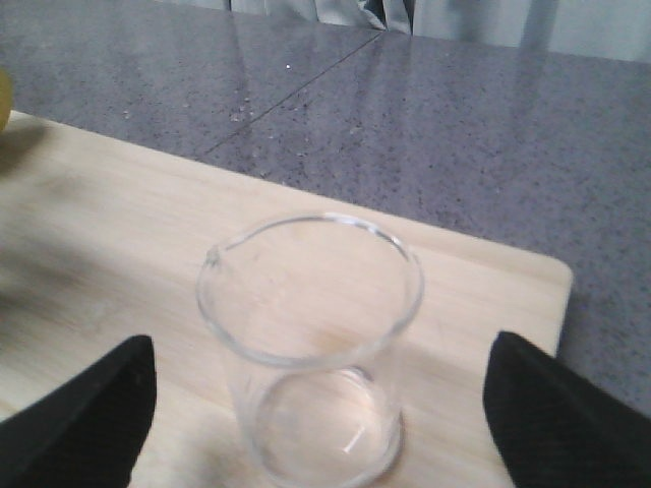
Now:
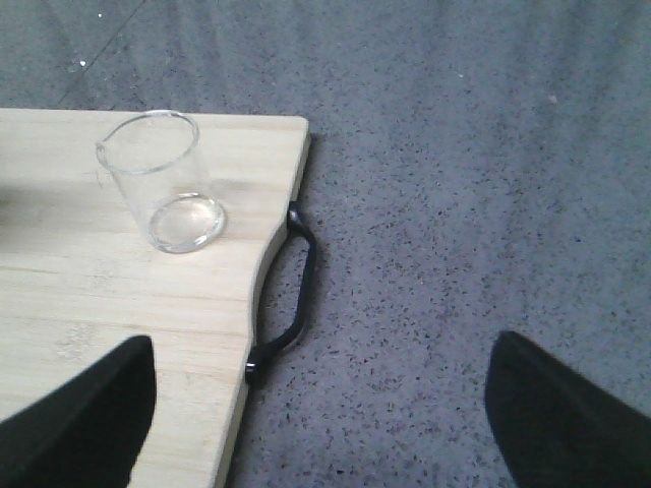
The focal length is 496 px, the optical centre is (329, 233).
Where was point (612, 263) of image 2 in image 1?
out of view
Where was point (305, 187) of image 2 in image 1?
hidden
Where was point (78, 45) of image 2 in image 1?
[253, 92]
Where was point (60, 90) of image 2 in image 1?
[213, 139]
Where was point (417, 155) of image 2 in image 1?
out of view
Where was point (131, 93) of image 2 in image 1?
[297, 161]
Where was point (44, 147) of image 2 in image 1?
[159, 209]
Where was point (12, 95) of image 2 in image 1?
[160, 132]
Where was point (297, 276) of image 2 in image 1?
out of view
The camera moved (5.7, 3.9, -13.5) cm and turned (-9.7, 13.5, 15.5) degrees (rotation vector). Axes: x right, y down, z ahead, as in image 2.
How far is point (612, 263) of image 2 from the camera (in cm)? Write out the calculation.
In image 1: out of view, so can't triangulate
Depth ≈ 26.8 cm
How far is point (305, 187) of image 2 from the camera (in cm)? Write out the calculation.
In image 1: hidden, so can't triangulate
Depth ≈ 32.3 cm
